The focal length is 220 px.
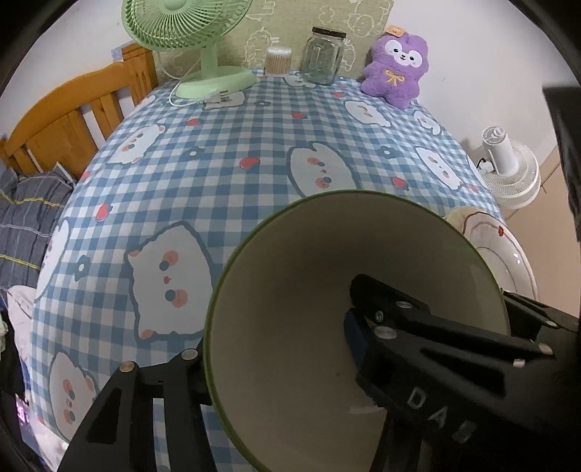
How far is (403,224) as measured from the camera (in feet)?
0.333

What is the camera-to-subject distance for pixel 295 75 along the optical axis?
0.400 m

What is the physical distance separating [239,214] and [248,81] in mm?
343

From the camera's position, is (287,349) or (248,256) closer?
(248,256)

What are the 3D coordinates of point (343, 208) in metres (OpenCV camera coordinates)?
(0.023, -0.021, 0.100)

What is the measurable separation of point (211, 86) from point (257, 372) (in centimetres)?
44.9

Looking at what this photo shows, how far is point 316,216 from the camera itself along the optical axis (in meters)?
0.097

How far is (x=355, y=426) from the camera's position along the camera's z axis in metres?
0.088

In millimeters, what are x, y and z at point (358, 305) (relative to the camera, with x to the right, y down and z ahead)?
(35, 28, 114)

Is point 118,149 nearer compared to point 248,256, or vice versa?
point 248,256

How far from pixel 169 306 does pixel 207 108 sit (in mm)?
319

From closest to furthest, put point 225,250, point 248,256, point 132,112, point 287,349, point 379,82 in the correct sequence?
point 248,256, point 287,349, point 225,250, point 132,112, point 379,82

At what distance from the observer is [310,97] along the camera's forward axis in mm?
340

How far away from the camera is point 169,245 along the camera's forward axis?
17.8cm

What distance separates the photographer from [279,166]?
0.236 m

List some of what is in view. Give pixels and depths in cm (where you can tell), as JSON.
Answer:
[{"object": "plate", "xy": [498, 247]}, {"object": "glass jar", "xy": [323, 55]}, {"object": "cotton-swab tub", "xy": [279, 62], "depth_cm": 34.6}, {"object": "green fan", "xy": [203, 44]}, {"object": "checked tablecloth", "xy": [218, 163], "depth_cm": 23.0}, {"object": "purple plush toy", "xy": [396, 69]}]

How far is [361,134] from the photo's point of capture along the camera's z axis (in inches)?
11.71

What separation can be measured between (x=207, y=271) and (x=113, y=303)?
9.7 cm
